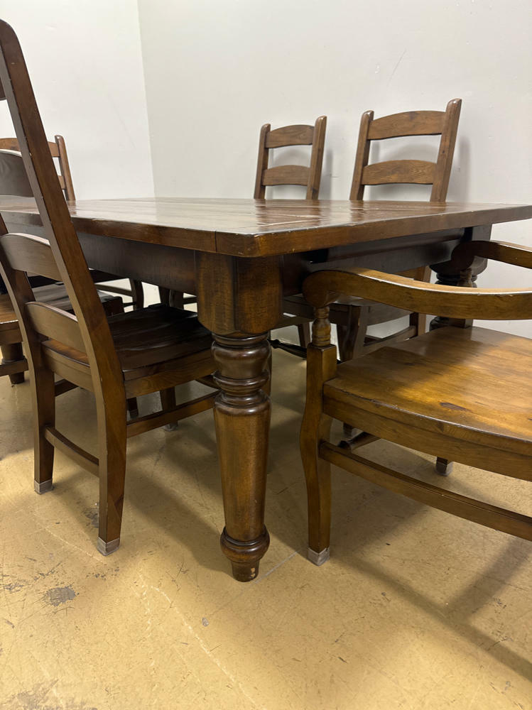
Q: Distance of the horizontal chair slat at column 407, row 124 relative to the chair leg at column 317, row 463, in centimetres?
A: 157
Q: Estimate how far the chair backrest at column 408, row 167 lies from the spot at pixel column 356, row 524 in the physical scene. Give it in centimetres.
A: 146
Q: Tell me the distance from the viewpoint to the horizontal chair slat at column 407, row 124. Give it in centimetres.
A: 243
